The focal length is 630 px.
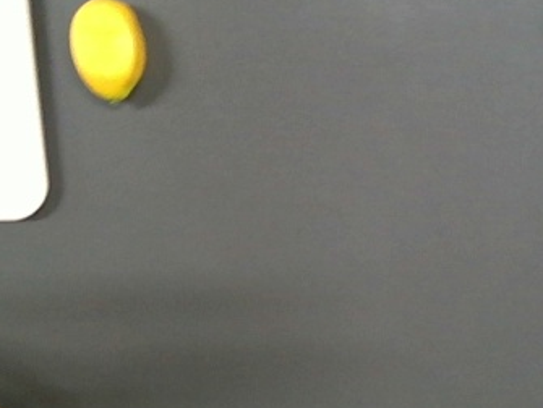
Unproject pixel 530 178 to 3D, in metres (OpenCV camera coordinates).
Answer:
(0.239, -0.023, 0.553)

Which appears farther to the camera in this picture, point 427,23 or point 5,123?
point 5,123

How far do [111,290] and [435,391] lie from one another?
0.33 m

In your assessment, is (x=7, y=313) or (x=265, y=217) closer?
(x=265, y=217)

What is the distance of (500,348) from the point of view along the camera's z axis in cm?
58.2

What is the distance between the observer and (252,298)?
0.60 metres

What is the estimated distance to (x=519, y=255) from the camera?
1.855ft

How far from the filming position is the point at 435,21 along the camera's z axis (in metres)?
0.54

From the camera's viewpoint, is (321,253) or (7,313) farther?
(7,313)

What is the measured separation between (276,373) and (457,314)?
18.5cm

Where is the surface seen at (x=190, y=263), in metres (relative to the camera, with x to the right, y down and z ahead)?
(-0.075, 0.056, 0.600)

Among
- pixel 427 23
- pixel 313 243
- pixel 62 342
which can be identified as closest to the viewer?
pixel 427 23

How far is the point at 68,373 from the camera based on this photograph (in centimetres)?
63.2

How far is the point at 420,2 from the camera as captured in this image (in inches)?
21.25

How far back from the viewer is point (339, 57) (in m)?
0.56

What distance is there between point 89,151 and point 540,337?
18.11 inches

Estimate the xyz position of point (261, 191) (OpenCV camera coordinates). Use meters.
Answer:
(-0.008, -0.011, 0.582)

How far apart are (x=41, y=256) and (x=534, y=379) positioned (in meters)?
0.49

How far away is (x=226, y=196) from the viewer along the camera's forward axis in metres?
0.59

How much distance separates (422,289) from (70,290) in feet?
1.10

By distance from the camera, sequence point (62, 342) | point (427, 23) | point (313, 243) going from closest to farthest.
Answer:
1. point (427, 23)
2. point (313, 243)
3. point (62, 342)

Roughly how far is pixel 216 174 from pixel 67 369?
0.25m

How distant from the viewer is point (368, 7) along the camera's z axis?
54.5 cm
